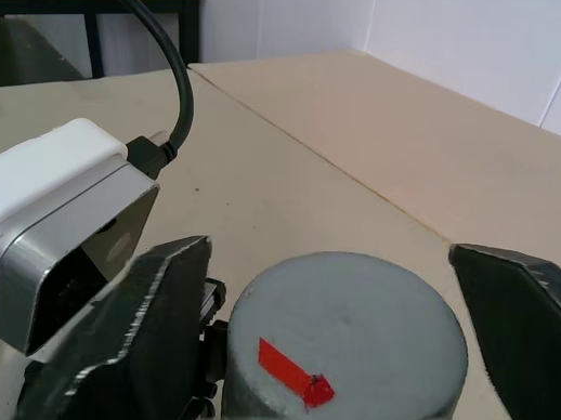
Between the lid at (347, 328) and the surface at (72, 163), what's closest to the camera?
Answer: The lid at (347, 328)
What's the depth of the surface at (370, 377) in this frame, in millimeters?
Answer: 74 mm
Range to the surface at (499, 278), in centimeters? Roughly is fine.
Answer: 8 cm
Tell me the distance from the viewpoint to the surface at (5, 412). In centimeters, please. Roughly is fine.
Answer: 12 cm
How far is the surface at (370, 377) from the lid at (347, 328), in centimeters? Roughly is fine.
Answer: 1 cm
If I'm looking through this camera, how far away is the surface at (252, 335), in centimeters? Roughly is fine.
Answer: 8 cm
